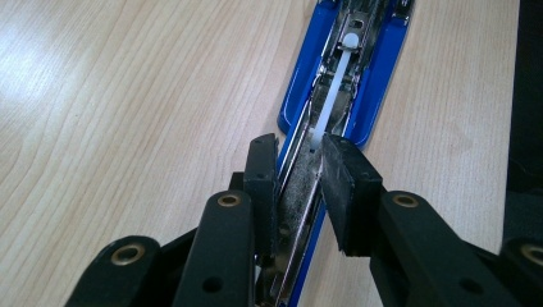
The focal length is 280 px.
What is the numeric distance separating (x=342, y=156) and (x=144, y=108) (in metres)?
0.129

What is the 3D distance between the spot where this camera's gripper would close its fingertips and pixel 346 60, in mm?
56

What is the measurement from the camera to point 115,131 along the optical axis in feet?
0.524

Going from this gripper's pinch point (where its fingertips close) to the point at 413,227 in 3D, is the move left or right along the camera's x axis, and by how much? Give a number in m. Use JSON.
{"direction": "right", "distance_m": 0.022}

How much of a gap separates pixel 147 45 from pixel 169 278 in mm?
164

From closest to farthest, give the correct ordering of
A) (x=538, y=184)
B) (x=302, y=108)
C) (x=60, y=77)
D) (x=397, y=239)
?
(x=397, y=239) → (x=302, y=108) → (x=60, y=77) → (x=538, y=184)

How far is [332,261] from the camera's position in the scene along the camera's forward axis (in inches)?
5.13

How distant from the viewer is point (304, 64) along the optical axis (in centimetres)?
15.7

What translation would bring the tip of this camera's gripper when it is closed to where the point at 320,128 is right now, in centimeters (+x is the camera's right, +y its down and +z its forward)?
(1.1, -1.2, 0.4)

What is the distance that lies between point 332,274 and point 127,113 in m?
0.143

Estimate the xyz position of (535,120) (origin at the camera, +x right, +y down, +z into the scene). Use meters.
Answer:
(0.211, -0.026, 0.221)

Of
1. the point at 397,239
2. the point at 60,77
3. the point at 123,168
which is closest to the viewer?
the point at 397,239

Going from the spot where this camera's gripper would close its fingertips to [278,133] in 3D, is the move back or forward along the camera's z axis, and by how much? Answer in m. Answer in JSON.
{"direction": "forward", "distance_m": 0.043}

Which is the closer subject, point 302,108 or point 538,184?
point 302,108

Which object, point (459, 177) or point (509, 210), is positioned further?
point (509, 210)

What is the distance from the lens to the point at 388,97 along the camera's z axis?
159mm

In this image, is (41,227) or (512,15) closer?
(41,227)

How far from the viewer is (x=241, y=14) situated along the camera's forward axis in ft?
0.608

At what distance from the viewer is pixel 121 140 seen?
15.8 centimetres

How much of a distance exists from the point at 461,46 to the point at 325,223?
0.138 metres

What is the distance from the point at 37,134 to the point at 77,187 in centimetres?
4.5

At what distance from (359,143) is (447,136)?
2.06 inches

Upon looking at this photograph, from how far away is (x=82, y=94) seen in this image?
0.556 feet

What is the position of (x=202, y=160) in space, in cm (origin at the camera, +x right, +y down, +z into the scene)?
(-3.7, 0.4, 15.1)

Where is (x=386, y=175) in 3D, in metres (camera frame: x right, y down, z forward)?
(0.059, 0.011, 0.143)

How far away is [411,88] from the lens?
0.160m

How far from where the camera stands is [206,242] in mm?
58
